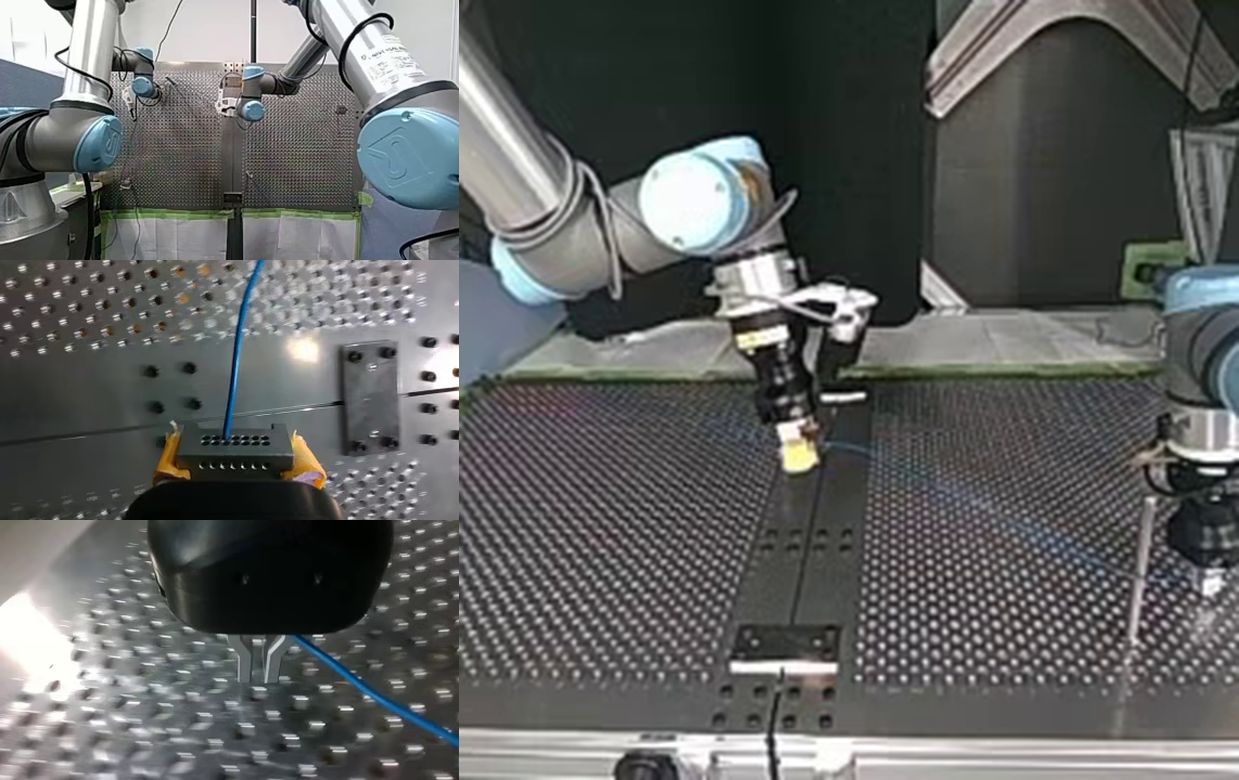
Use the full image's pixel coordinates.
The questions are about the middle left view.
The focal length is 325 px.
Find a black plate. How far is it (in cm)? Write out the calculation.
Position in the image: (371, 399)
Endpoints: (368, 341), (369, 454)
Apparent span = sqrt((369 - 368)^2 + (454 - 341)^2) = 113 px
True span ≈ 10.0 cm
Depth = focal length * true span / apparent span = 325 * 10.0 / 113 = 28.8 cm
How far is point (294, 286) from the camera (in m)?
0.266
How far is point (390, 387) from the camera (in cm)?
28.7
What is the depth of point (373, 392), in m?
0.286
